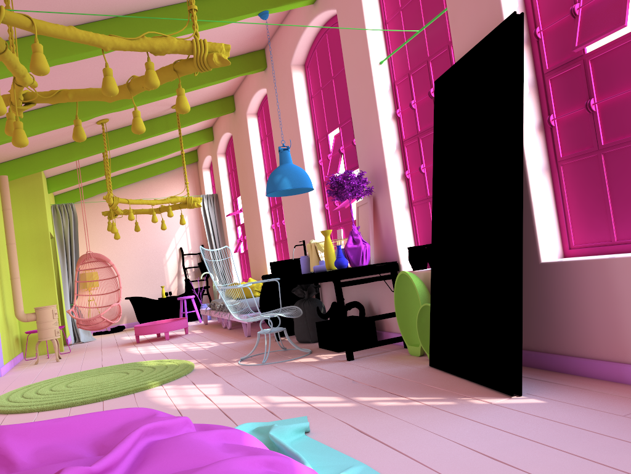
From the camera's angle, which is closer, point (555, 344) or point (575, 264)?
point (575, 264)

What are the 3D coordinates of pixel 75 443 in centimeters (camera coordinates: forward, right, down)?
(192, -84, 70)

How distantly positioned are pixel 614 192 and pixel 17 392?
213 inches

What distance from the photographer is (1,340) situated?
296 inches

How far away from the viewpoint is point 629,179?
3.13 m

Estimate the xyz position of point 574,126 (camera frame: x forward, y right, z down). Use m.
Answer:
(3.43, 1.62, -0.73)

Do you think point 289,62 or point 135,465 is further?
point 289,62

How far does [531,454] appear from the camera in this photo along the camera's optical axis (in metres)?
2.24

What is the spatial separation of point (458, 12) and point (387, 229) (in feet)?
6.78

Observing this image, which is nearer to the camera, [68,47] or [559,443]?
[559,443]

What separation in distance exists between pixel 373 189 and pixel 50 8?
3.32 m

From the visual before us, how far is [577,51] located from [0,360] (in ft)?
24.7

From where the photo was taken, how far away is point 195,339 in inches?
329

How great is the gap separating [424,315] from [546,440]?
210 centimetres

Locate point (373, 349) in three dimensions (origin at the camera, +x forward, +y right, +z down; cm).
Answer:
(527, 56, 102)

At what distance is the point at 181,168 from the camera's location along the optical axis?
13.7 m

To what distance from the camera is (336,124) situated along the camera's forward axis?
21.6 ft

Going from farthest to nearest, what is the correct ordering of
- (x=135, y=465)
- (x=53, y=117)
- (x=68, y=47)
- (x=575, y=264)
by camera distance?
(x=53, y=117) → (x=68, y=47) → (x=575, y=264) → (x=135, y=465)

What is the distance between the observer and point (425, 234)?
5108 millimetres

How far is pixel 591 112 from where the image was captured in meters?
3.28

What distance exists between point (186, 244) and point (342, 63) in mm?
8352

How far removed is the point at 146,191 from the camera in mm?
13315

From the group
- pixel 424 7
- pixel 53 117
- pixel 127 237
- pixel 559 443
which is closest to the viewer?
pixel 559 443
